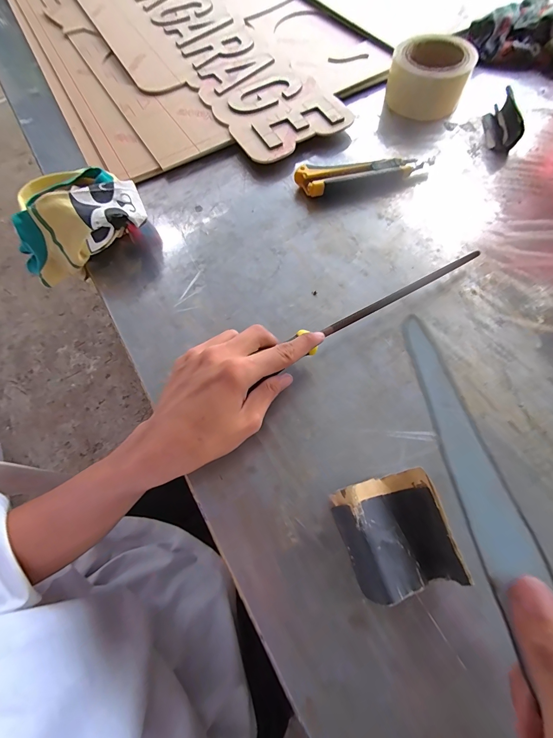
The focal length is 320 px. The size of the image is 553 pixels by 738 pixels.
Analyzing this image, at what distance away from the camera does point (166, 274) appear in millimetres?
356

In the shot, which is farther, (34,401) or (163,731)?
(34,401)

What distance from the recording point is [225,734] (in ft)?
1.142

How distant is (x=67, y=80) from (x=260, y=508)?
699 mm

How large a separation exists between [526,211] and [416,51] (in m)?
0.275

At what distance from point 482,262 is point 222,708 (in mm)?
560

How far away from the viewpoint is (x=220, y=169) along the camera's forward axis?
416 mm

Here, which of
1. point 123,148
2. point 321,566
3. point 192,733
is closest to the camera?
point 321,566

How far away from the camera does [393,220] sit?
0.366 metres

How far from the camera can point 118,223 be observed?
340 millimetres

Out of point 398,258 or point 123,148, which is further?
point 123,148

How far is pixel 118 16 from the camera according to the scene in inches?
22.50

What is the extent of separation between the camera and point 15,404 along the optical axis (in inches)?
44.31

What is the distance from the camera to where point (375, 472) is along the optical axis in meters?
0.260

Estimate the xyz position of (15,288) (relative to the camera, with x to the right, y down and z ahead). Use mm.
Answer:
(-1099, -339, 1342)

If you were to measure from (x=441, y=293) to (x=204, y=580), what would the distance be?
17.80 inches

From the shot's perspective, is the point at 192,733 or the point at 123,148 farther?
the point at 123,148

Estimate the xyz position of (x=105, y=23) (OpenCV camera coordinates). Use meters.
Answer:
(-0.304, -0.612, 0.564)

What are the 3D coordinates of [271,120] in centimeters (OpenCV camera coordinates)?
(-0.7, -32.4, 41.7)

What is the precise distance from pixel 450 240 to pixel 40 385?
1.359 metres

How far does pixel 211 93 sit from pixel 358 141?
0.226 metres

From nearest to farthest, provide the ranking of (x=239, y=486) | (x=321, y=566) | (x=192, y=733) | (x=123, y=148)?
1. (x=321, y=566)
2. (x=239, y=486)
3. (x=192, y=733)
4. (x=123, y=148)

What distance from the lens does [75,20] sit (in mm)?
574
